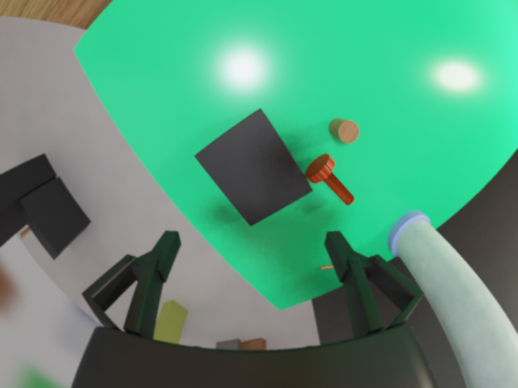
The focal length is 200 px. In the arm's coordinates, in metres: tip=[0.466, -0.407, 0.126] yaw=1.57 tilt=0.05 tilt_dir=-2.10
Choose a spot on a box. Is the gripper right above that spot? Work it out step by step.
Box: at (254, 168)
Going straight down, the gripper lands at: (256, 177)
Offset right in the image ≈ -0.003 m
Offset up in the image ≈ 0.010 m
Image right, in the arm's axes = (cos(yaw), sin(yaw)) = (cos(1.57), sin(1.57)) = (0.001, 1.000)
Image up, in the arm's axes = (-sin(yaw), cos(yaw)) = (-1.000, 0.001)
Move = offset right · image right + offset up · image up = -0.003 · (0.001, 1.000) + 0.010 · (-1.000, 0.001) = (-0.010, -0.003) m
Target = tip + move = (0.466, -0.407) + (-0.010, -0.003) = (0.456, -0.410) m
Length of the move = √((-0.010)² + (-0.003)²) = 0.010 m
Lined up (within 0.02 m)? 0.010 < 0.02, so yes
